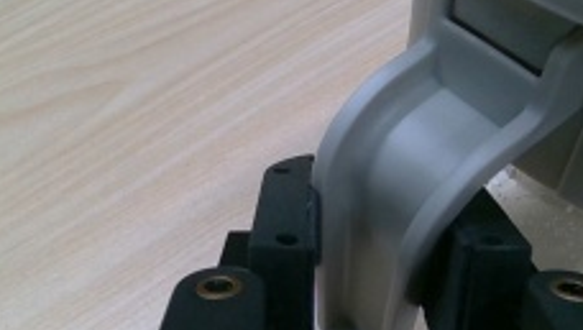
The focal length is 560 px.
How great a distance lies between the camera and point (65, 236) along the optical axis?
18.5cm

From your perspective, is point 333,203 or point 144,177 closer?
point 333,203

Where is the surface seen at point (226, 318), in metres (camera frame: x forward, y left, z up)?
(0.069, 0.008, -0.019)

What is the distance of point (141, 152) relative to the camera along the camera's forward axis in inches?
7.97

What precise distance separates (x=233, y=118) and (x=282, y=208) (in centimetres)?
11.9

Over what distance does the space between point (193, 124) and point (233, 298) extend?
0.463ft

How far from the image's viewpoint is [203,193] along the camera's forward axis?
0.188 meters

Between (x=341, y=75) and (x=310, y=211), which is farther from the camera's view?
(x=341, y=75)

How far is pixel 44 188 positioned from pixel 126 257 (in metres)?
0.045

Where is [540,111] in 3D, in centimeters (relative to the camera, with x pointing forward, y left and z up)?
(7.6, -3.5, 0.7)

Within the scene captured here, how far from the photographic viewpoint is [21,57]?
0.243m

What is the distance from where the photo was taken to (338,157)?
0.092 metres

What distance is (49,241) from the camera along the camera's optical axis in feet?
0.604

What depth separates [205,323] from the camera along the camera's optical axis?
0.068m

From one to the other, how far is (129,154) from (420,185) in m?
0.139

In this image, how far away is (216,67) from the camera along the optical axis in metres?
0.225

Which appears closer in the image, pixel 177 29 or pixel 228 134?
pixel 228 134
